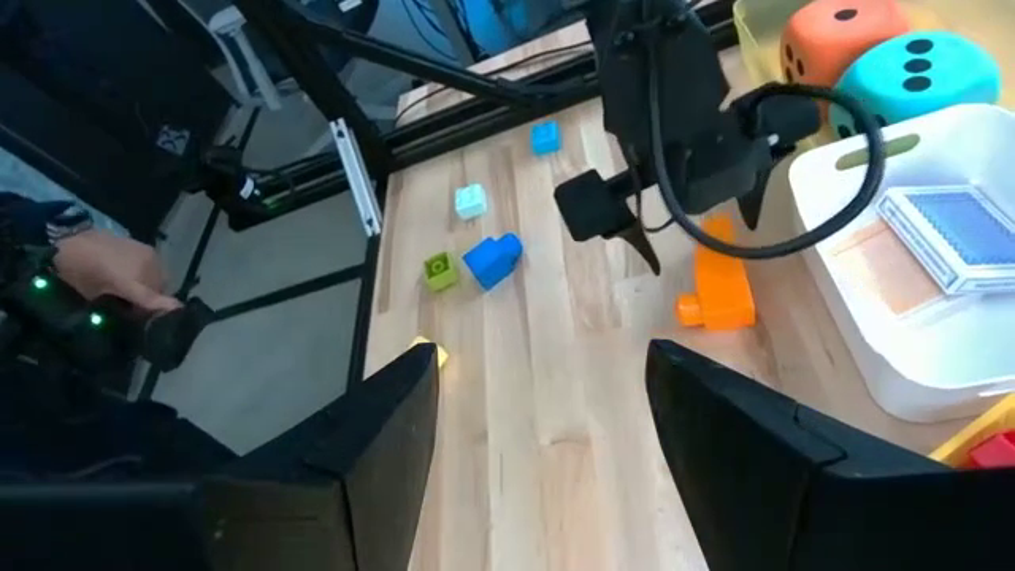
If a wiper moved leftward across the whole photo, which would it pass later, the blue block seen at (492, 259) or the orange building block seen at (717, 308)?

the blue block

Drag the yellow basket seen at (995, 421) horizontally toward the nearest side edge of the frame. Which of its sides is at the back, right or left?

left

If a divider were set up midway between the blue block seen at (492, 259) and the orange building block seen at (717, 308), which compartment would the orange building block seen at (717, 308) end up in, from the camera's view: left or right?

right

